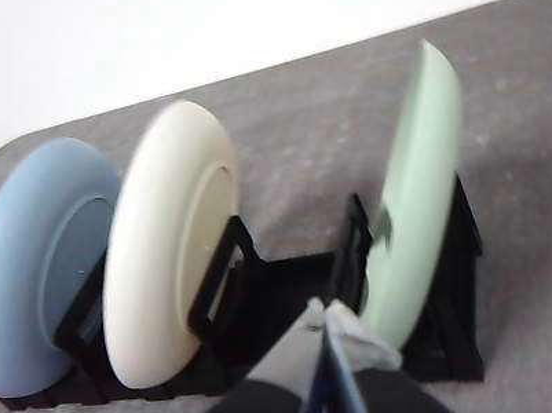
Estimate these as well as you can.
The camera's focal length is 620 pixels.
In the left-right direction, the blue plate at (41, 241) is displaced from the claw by 0.192 m left.
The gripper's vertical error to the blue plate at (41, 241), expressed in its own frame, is 0.106 m down.
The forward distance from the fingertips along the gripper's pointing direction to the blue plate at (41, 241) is 0.269 m.
